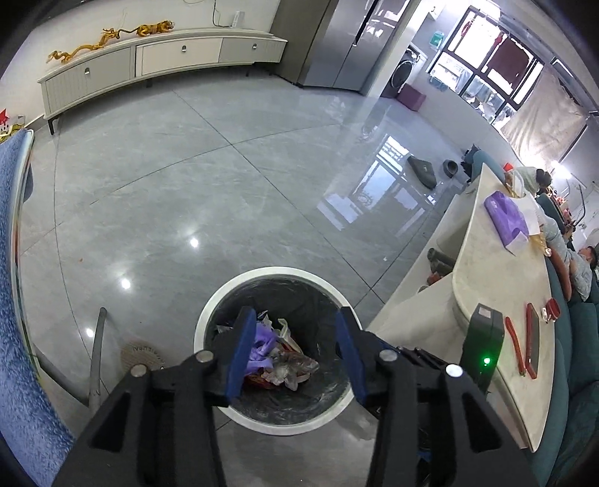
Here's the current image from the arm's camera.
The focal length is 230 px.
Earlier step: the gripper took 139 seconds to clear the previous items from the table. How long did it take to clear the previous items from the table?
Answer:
139 seconds
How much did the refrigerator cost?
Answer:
Can't tell from the photo.
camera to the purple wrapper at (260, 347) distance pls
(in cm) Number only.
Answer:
36.3
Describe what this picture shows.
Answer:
A gripper is held over a bin with crumpled wrappers in it, in a room with a grey tiled floor, a low cabinet, a refrigerator, and a table with people seated beside it.
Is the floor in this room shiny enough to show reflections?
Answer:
Yes, it is.
